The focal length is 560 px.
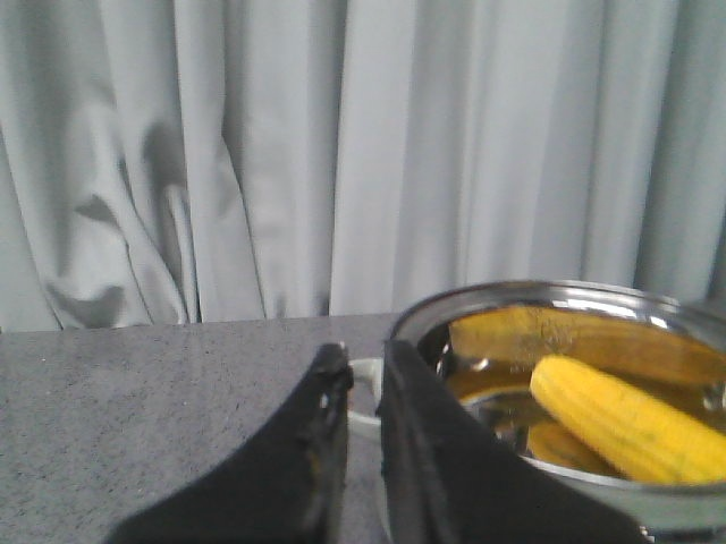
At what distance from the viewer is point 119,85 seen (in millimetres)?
620

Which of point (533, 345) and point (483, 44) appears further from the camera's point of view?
point (483, 44)

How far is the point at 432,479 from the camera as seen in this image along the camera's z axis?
6.4 centimetres

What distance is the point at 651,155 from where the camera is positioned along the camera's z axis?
27.16 inches

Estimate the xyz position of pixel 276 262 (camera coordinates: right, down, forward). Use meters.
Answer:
(-0.111, 0.017, 0.705)

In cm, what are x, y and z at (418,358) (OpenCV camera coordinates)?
(1.0, 2.0, 10.2)

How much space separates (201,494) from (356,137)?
607 mm

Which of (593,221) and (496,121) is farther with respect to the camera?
(593,221)

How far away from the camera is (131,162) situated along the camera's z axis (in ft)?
2.13

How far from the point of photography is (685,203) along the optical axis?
0.74 metres

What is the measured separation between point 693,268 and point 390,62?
491 millimetres

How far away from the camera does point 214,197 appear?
65.0 centimetres

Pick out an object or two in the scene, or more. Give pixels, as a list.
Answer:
- side handle (363, 397)

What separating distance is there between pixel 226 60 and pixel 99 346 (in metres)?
0.36

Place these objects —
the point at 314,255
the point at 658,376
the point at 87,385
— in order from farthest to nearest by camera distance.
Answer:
the point at 314,255 → the point at 87,385 → the point at 658,376

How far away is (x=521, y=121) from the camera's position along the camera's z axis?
2.135 ft

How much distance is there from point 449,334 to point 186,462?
0.24 meters

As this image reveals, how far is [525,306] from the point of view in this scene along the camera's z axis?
0.43 meters
